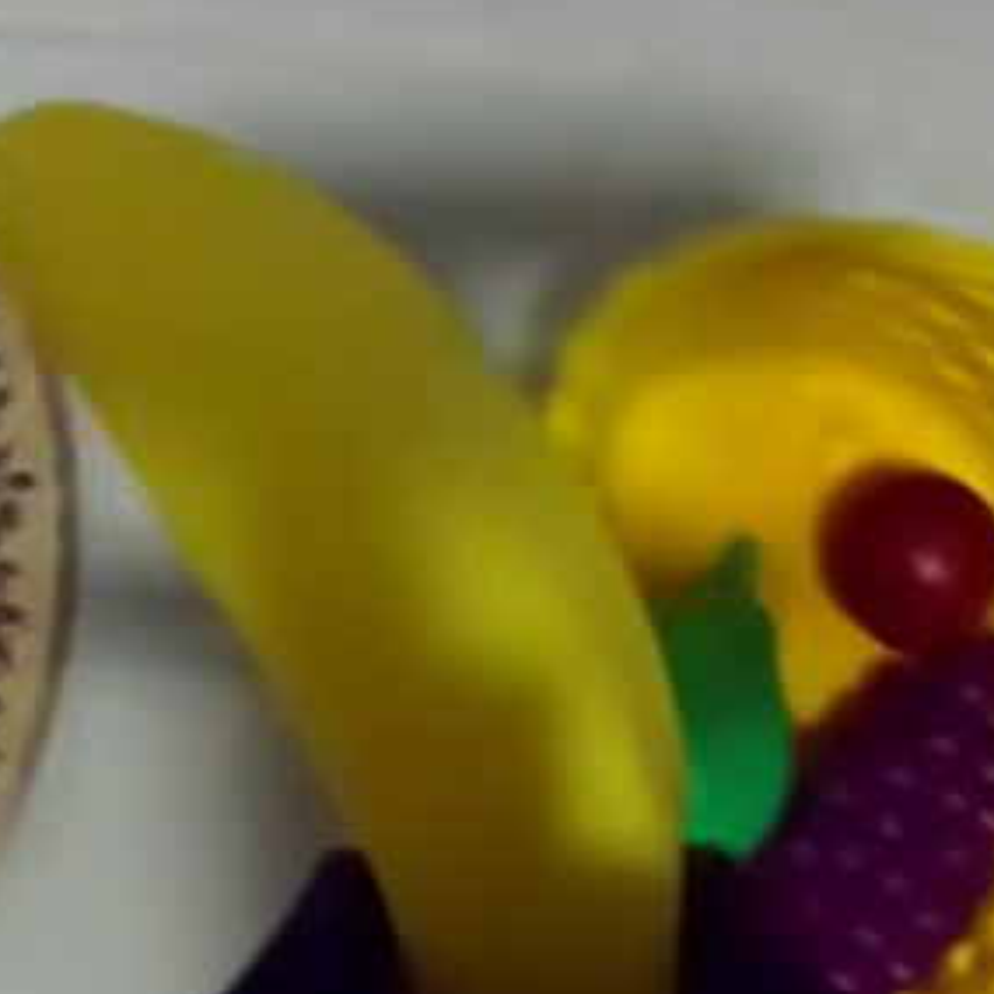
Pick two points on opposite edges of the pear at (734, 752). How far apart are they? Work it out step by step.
Real size ≈ 7.0 cm
Edges: (705, 566), (750, 853)
Size in the image = sqrt((750 - 705)^2 + (853 - 566)^2) = 291 px
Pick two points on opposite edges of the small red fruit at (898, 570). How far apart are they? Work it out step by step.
Real size ≈ 4.5 cm
Edges: (852, 617), (975, 494)
Size in the image = sqrt((975 - 852)^2 + (617 - 494)^2) = 174 px
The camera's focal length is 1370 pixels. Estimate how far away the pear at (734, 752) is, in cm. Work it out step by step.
Depth = focal length * real size / size in the image = 1370 * 7.0 / 291 = 33.0 cm
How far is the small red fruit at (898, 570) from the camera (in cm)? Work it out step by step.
Depth = focal length * real size / size in the image = 1370 * 4.5 / 174 = 35.4 cm
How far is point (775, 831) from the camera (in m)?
0.332
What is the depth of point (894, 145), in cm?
35.7
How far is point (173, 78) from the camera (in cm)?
33.5
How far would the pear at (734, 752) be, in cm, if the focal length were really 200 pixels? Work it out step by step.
Depth = focal length * real size / size in the image = 200 * 7.0 / 291 = 4.8 cm
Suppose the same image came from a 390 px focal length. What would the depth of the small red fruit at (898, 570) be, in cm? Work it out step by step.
Depth = focal length * real size / size in the image = 390 * 4.5 / 174 = 10.1 cm
